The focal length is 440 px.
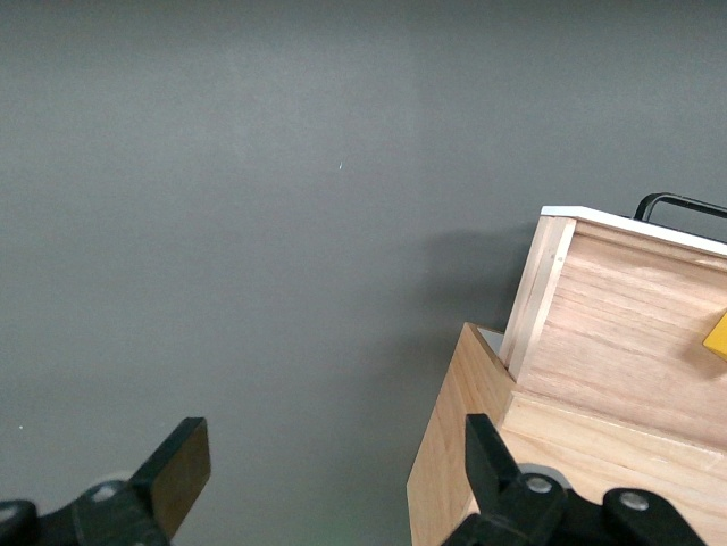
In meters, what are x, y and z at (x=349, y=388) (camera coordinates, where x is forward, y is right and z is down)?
(0.600, -0.024, 0.151)

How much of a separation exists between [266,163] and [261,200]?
4.6 cm

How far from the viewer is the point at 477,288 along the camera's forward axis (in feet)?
1.860

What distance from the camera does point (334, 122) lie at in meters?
0.526

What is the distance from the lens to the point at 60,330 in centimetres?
59.1

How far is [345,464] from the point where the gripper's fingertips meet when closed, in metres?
0.505

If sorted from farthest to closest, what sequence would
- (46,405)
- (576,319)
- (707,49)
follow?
(46,405)
(707,49)
(576,319)

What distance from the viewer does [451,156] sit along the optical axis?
1.744ft

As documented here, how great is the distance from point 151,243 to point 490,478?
54.9 cm

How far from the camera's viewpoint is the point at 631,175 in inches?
20.98

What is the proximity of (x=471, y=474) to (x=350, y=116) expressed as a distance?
1.516 feet

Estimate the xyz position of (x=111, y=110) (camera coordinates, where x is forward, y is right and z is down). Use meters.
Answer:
(0.528, -0.309, -0.202)

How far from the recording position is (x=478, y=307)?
57.2 cm

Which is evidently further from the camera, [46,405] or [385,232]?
[46,405]

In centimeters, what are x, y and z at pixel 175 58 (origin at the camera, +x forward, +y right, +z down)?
(51.4, -22.5, -25.8)

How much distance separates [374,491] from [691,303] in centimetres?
46.8

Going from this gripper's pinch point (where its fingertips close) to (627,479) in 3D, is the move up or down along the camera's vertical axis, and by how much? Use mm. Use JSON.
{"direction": "down", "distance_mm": 113}

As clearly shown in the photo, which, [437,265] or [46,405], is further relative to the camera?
[46,405]

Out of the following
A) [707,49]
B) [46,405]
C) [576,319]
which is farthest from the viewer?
[46,405]

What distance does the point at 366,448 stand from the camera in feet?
2.035

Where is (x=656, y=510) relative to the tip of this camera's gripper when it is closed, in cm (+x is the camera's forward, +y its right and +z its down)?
(-7.1, 7.2, -1.2)

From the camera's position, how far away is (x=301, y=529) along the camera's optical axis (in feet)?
2.139

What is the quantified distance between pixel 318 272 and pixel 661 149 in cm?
44.4

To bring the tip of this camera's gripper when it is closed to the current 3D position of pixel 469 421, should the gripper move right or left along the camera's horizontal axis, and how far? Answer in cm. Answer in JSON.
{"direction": "right", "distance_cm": 4.4}

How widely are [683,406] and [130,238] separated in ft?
2.187

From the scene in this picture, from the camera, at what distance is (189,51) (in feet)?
1.680
